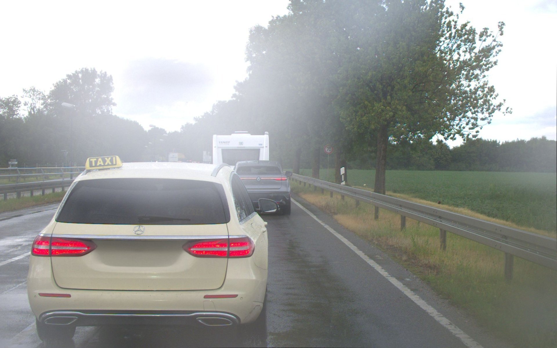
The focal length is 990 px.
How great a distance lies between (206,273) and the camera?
23.0 feet

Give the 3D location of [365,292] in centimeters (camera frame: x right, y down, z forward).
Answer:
(102, 138, 1132)

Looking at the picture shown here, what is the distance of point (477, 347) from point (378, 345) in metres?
0.80

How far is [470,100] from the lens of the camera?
4579cm

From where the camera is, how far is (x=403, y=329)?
8.86m

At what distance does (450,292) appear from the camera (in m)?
11.0

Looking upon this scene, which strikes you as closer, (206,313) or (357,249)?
(206,313)

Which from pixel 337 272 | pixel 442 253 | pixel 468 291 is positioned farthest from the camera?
pixel 442 253

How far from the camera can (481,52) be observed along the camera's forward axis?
42.7 m

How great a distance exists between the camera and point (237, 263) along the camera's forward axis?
23.2 feet

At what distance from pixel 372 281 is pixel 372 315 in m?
2.46

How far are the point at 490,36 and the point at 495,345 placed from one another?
38059 mm

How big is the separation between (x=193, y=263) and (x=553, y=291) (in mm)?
5819

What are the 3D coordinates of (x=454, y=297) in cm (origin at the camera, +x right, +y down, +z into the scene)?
(191, 136, 1067)

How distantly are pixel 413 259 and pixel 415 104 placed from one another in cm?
3479

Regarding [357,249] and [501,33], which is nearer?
[357,249]

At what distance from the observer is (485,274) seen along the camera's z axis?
1249cm

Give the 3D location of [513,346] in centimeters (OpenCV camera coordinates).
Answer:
(194, 143, 816)

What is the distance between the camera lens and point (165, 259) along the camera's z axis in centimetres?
705

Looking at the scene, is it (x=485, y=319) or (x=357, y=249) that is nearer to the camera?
(x=485, y=319)

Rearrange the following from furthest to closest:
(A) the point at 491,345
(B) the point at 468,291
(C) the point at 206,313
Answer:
(B) the point at 468,291 → (A) the point at 491,345 → (C) the point at 206,313

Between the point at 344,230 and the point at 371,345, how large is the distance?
1303 centimetres

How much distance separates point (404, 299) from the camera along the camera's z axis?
1084 centimetres
